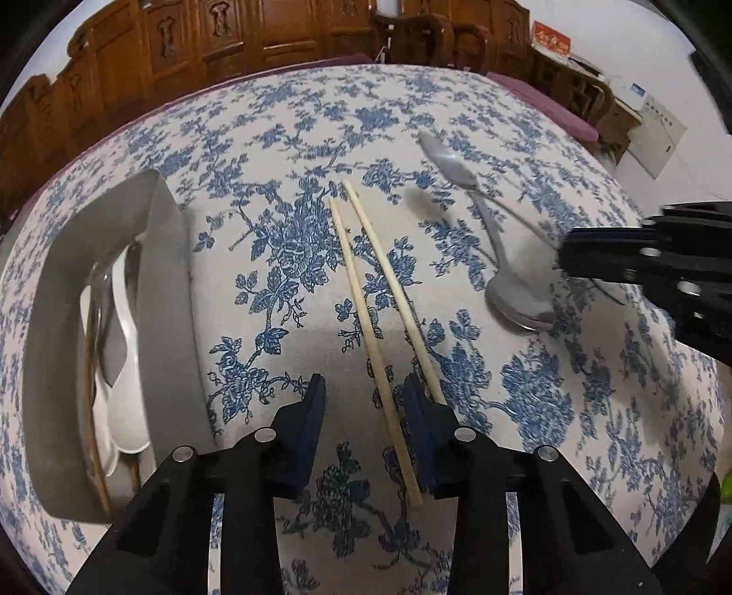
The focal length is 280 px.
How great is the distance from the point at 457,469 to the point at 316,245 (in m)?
0.146

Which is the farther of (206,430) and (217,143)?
(217,143)

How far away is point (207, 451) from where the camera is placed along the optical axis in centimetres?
10.1

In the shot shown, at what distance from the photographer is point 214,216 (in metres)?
0.182

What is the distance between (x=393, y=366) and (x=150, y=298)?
0.121 m

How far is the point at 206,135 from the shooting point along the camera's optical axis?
0.819 feet

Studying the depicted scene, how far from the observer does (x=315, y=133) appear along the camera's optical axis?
23.8 centimetres

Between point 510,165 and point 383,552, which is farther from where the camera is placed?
point 510,165

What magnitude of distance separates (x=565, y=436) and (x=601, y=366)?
60mm

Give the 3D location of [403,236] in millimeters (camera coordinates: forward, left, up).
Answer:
(176, -24, 48)

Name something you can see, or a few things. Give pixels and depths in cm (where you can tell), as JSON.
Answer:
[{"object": "white spoon", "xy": [125, 403]}, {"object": "grey metal tray", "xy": [169, 298], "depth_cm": 11.7}, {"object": "metal spoon", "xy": [451, 158]}]

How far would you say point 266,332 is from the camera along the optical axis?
143 millimetres

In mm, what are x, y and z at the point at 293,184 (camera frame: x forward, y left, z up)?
(197, 56, 98)

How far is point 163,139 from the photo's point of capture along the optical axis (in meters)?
0.258

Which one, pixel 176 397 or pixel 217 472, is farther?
pixel 176 397

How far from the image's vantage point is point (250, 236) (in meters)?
0.172

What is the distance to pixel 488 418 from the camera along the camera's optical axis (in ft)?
0.413

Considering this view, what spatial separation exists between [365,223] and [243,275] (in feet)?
0.274
